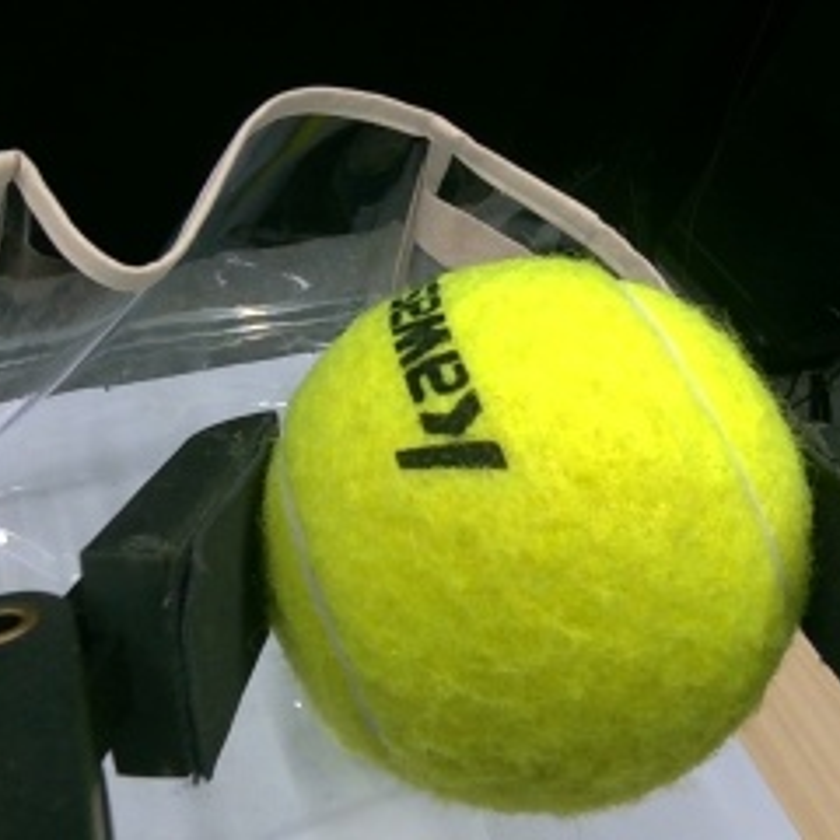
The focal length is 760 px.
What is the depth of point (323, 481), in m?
0.08
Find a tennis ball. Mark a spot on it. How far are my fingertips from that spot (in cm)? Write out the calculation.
Where the fingertips would meet: pixel (520, 463), depth ~ 11.2 cm
Tennis ball: pixel (537, 516), depth ~ 6.9 cm
Ahead = object depth - fingertip depth = 6.9 - 11.2 = -4.3 cm
Right of the fingertips ~ -0.2 cm
Down from the fingertips ~ 0.2 cm
Straight-line distance = sqrt(ahead**2 + right**2 + down**2) = sqrt((-4.3)**2 + (-0.2)**2 + 0.2**2) = 4.3 cm
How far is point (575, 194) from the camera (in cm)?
147.3
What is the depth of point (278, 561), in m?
0.08
